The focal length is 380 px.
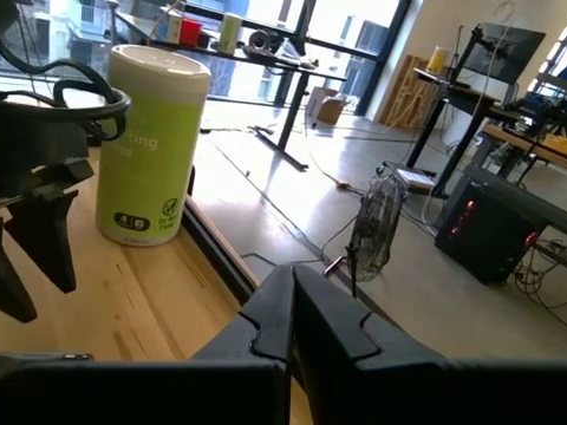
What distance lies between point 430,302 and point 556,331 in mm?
825

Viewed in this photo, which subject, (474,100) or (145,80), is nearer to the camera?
(145,80)

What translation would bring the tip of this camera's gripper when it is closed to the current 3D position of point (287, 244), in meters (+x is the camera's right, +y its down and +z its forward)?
(0.017, 0.165, 2.053)

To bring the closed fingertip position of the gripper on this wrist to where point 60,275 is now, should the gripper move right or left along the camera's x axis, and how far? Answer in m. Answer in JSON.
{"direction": "left", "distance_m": 0.178}

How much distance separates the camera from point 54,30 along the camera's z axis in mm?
2952

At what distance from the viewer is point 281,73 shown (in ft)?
13.96

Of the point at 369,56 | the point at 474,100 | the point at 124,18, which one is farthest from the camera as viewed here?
the point at 369,56

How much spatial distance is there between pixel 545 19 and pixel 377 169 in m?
2.61

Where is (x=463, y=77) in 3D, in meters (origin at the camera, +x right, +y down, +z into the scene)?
(1.490, -1.122, 3.242)

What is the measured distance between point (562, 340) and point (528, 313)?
20.6 centimetres

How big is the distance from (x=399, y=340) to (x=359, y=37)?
17.283 ft

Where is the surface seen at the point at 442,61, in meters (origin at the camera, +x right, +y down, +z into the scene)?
(1.314, -1.250, 3.234)

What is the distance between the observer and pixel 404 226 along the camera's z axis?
2.93 m

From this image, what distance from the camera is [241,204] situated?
2.41m

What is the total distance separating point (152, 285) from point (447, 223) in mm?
2632

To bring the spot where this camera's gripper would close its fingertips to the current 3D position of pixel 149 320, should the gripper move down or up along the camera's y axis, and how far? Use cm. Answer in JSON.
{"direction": "down", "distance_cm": 8.8}

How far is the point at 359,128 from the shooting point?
5.14 metres

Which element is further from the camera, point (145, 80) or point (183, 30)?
point (183, 30)

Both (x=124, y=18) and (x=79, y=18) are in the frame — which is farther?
(x=79, y=18)

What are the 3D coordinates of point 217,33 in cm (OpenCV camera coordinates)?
(-42.0, -114.4, 241.3)

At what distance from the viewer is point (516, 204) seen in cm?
240.2

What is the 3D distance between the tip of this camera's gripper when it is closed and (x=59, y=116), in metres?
0.19

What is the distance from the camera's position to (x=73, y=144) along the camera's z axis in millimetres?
248

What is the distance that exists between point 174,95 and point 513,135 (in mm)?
2308

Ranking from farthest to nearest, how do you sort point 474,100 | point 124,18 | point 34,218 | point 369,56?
point 369,56 → point 474,100 → point 124,18 → point 34,218

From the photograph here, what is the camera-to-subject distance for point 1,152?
22.1 cm

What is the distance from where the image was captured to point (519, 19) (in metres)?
4.39
